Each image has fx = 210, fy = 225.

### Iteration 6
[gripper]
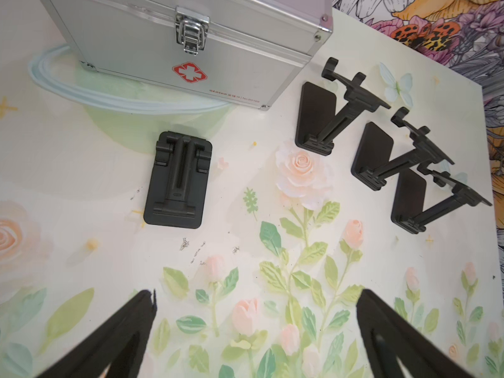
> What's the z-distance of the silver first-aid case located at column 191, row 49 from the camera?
8.6 inches
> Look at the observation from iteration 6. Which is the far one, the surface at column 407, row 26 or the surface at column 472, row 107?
the surface at column 472, row 107

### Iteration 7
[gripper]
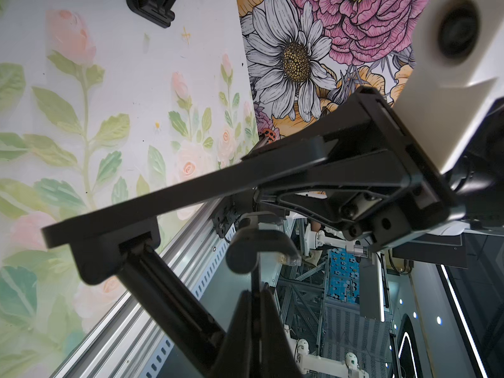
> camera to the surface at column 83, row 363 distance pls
10.1 inches
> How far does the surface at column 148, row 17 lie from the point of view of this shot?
11.8 inches
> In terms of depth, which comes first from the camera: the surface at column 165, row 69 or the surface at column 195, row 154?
the surface at column 165, row 69
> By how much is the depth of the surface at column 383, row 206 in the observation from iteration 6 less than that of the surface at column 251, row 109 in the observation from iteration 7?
9.1 inches
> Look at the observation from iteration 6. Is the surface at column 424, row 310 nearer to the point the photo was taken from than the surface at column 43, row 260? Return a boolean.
false
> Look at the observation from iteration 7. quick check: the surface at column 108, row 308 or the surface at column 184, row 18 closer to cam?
the surface at column 108, row 308
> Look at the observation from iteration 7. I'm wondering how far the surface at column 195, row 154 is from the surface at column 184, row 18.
8.9 inches
